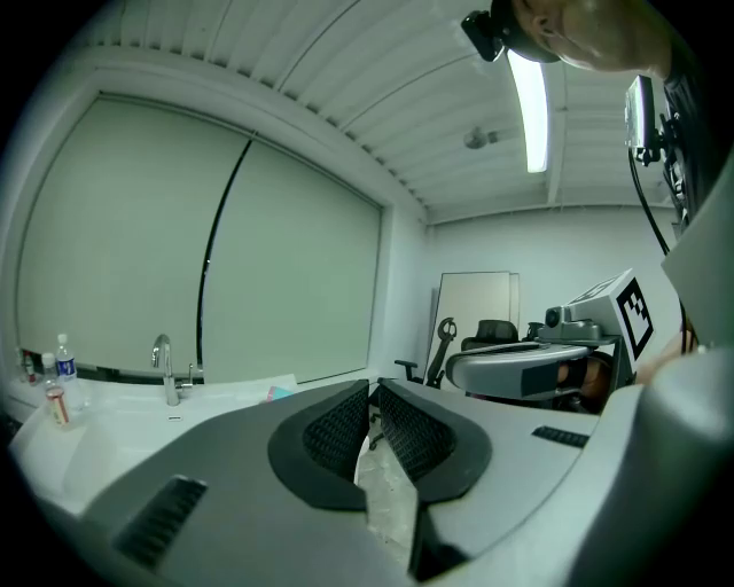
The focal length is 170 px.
the spot at column 311, row 245 camera range - 163 centimetres.
the spot at column 318, row 280 → the spot at column 311, row 245 length - 35 centimetres.
camera range gap the spot at column 419, row 228 over the spot at column 329, row 145 - 133 centimetres.
range to the spot at column 354, row 274 - 205 centimetres.
the spot at column 465, row 206 distance to camera - 235 centimetres.
